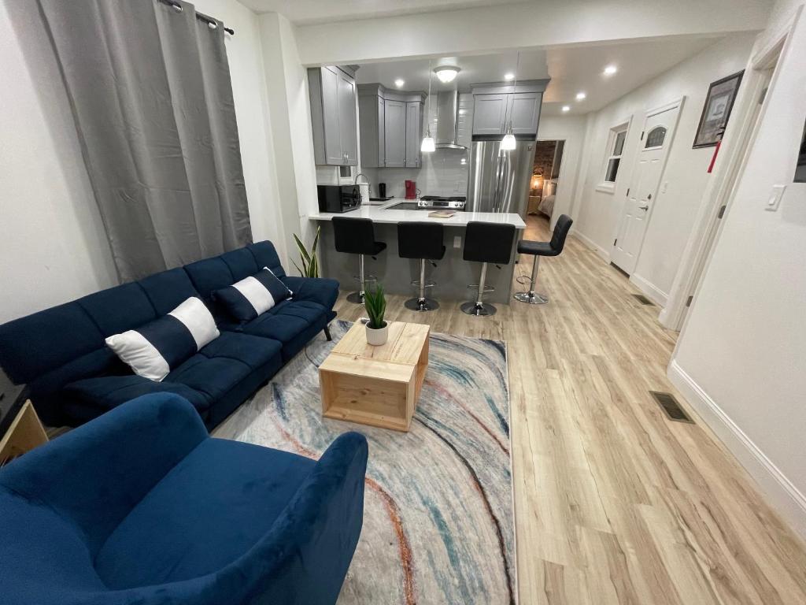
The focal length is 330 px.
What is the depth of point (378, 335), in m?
2.008
